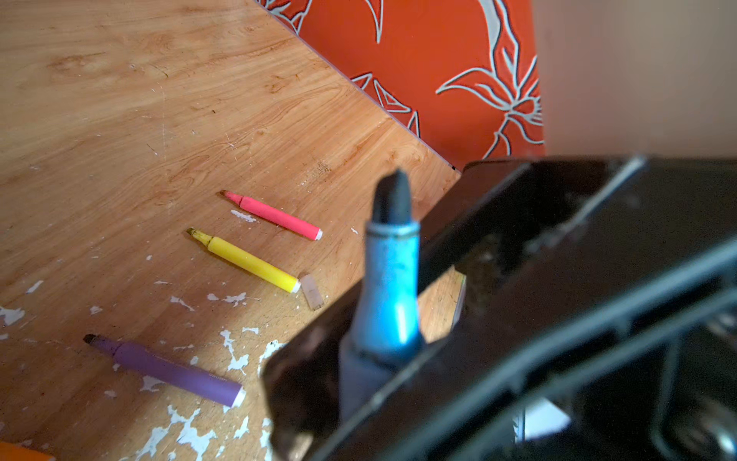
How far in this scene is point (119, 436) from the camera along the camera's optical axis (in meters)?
0.182

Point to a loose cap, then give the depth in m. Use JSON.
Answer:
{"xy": [311, 291], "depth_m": 0.285}

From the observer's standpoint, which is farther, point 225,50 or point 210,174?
point 225,50

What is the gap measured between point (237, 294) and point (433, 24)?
549 mm

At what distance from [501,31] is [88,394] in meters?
0.672

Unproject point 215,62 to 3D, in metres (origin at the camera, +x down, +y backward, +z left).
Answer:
(-0.231, -0.402, 0.249)

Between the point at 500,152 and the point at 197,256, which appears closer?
the point at 197,256

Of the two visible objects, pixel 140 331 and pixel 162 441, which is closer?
pixel 162 441

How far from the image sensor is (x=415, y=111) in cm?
61.3

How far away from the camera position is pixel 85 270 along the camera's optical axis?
217mm

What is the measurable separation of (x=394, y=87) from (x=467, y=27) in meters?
0.180

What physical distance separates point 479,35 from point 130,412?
655 mm

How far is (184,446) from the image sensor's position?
0.634ft

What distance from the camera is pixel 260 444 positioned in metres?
0.212

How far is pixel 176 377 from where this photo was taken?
20.1 centimetres

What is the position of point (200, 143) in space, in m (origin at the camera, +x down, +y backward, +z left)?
(-0.090, -0.321, 0.217)

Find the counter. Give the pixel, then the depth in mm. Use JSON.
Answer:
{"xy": [119, 119], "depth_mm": 292}

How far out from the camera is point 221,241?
26.4 centimetres

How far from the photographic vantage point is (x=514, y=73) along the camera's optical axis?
49.0cm
